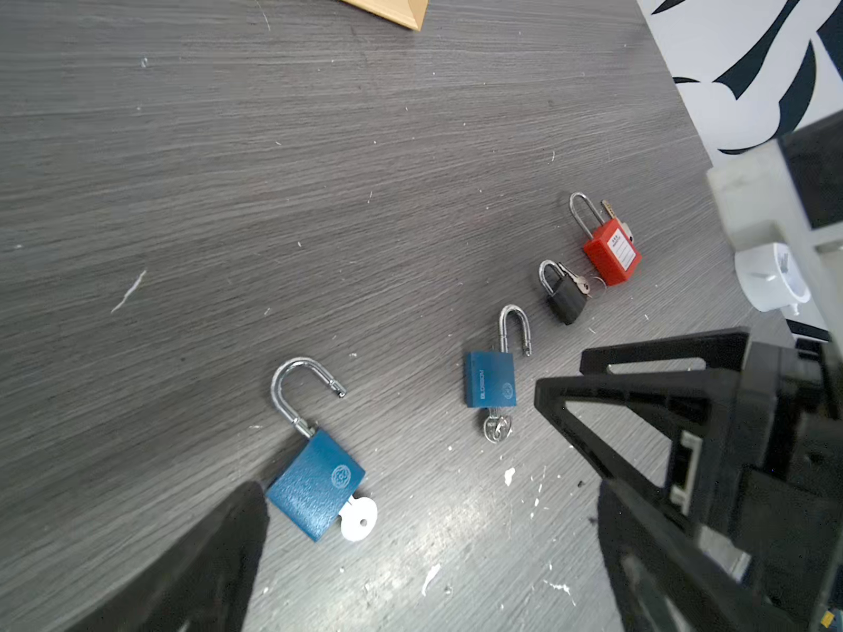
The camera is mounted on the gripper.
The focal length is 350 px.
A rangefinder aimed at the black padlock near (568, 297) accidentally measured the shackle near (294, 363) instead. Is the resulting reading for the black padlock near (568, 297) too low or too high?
Too low.
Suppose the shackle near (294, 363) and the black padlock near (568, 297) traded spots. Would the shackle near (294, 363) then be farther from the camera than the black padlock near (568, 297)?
Yes.
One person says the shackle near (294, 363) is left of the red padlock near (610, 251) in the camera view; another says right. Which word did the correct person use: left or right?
Left.
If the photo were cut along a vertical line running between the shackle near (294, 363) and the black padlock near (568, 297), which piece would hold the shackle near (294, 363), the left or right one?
Left.
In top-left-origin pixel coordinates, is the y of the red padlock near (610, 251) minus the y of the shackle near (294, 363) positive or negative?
Negative.
